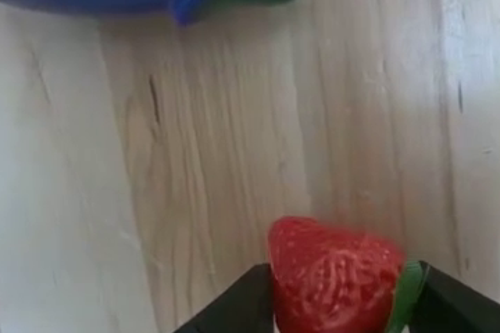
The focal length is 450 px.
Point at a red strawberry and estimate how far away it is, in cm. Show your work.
Pixel: (338, 264)
Edge pixels: (273, 286), (388, 315)
Apparent size = √((388 − 273)² + (315 − 286)²) = 119 px
Actual size ≈ 2.3 cm
Distance from the camera = focal length × actual size / apparent size = 450 × 2.3 / 119 = 8.7 cm
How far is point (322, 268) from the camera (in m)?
0.084
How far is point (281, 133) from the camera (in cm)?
10.6
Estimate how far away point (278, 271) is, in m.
0.092
